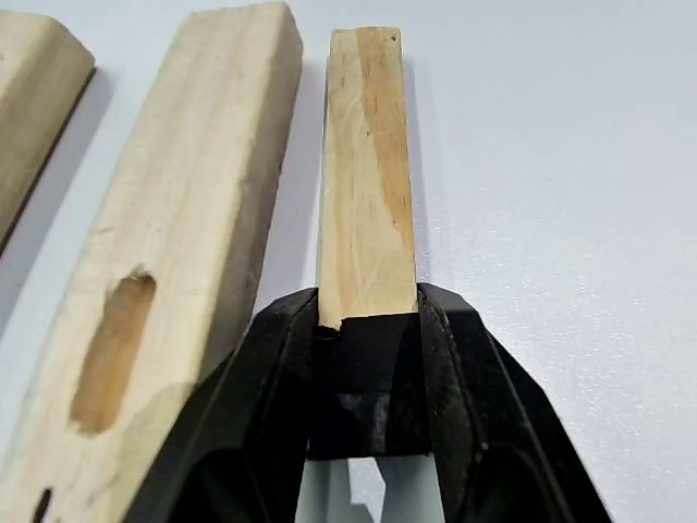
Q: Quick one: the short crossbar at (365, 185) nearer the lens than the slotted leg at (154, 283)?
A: Nope.
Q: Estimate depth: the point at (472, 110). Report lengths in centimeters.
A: Depth: 12.6 centimeters.
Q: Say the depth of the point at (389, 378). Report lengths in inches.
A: It's about 3.4 inches away.
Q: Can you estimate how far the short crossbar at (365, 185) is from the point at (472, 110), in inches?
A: Roughly 2.1 inches.
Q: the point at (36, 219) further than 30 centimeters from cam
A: Nope.
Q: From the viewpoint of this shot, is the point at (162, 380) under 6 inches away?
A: Yep.
